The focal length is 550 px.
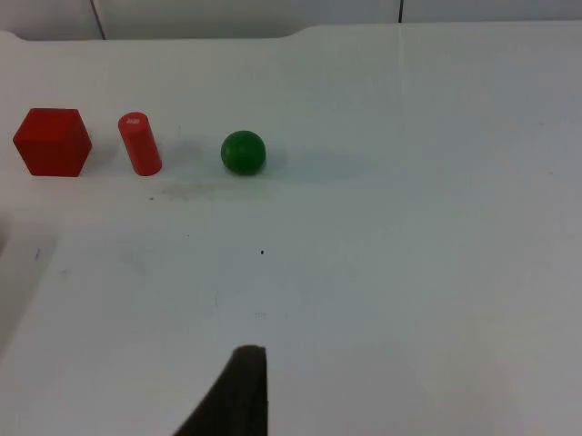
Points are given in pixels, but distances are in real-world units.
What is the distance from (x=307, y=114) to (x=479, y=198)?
20.9 cm

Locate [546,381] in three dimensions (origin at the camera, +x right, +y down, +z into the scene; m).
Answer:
(0.186, 0.107, 0.406)

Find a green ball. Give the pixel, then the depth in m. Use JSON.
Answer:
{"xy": [243, 151], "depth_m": 0.533}

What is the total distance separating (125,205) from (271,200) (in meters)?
0.142

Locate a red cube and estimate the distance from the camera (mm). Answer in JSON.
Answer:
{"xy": [53, 140], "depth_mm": 530}

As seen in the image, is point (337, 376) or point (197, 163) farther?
point (197, 163)

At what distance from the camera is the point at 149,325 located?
452 millimetres

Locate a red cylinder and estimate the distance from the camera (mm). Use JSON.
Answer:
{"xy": [139, 144], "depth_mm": 533}

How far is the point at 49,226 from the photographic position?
527mm

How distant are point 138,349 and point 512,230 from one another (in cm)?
33.6

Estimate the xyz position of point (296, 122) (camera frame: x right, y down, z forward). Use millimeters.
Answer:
(8, -123, 610)

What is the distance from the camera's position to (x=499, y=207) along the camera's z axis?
516 mm

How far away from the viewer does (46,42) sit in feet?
2.421

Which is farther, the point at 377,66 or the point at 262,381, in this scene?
the point at 377,66

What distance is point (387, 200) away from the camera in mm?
529

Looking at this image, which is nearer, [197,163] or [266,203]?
[266,203]

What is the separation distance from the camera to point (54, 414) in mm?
408

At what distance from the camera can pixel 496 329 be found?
17.12 inches

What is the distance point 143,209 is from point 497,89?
16.20 inches

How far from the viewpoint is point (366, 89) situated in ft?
2.102
